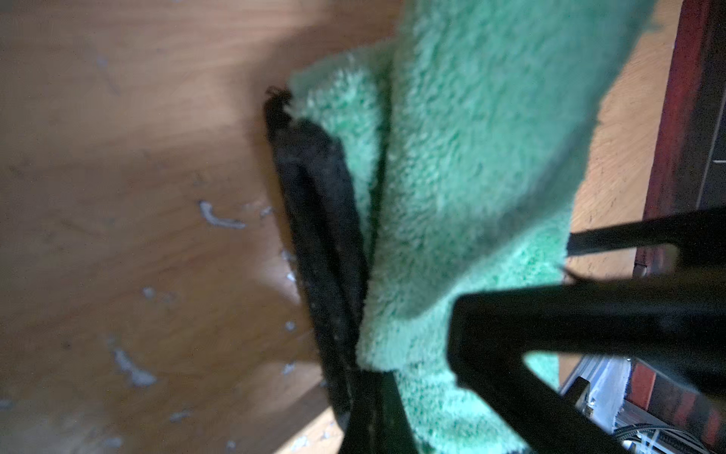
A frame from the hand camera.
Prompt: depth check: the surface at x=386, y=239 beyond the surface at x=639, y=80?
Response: No.

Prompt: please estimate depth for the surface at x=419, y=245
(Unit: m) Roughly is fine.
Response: 0.07 meters.

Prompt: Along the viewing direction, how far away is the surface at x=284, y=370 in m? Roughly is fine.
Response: 0.08 meters.

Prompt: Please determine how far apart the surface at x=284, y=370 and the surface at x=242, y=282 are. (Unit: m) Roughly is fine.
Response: 0.03 meters.

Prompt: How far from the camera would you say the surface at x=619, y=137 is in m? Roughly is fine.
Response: 0.21 meters.

